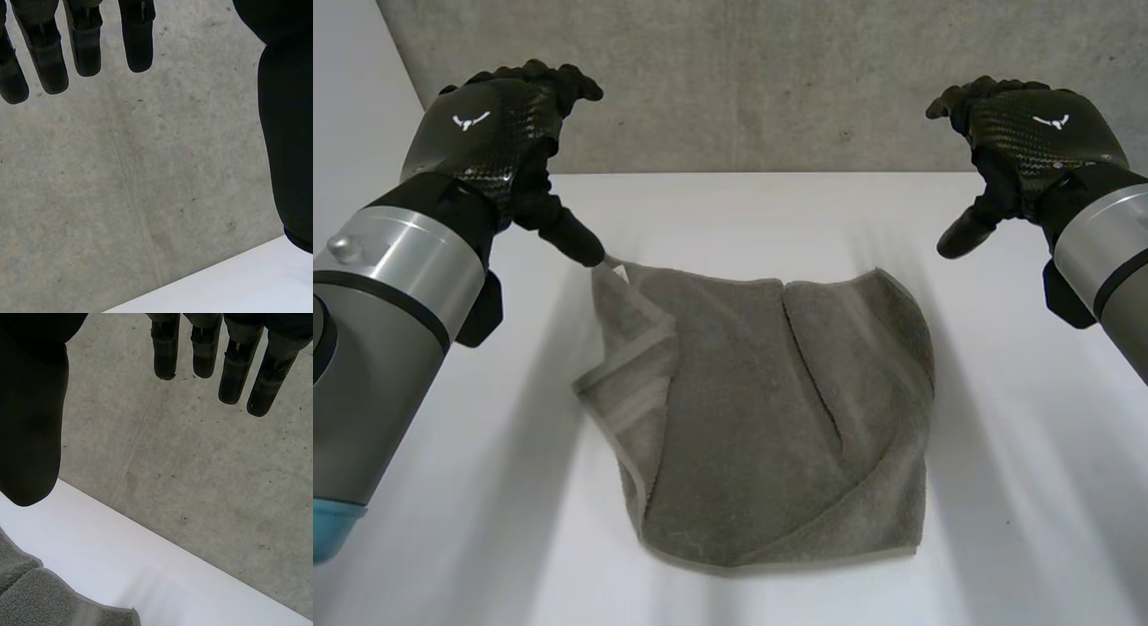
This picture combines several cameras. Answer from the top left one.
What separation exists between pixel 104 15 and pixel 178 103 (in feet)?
0.844

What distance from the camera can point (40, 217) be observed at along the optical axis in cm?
65.2

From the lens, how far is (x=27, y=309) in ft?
2.073

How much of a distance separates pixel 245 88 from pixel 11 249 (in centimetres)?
66.4

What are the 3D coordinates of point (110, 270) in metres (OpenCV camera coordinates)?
(-0.103, 0.254, 0.690)

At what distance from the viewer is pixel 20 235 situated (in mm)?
637

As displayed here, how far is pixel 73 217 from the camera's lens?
67.3 centimetres

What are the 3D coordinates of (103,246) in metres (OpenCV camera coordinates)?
(-0.118, 0.199, 0.688)

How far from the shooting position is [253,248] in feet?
2.623

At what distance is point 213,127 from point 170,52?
8.12 inches

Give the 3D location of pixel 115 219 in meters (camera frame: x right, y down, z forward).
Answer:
(-0.092, 0.141, 0.700)

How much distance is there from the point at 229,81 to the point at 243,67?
53 millimetres

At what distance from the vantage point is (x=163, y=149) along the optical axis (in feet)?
2.443

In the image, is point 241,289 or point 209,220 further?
point 209,220

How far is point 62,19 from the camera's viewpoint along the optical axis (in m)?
0.683

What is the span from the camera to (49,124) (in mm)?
670

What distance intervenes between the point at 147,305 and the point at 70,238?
0.217 m

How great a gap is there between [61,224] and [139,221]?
171mm

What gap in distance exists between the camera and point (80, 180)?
0.682 metres

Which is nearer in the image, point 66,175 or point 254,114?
point 66,175
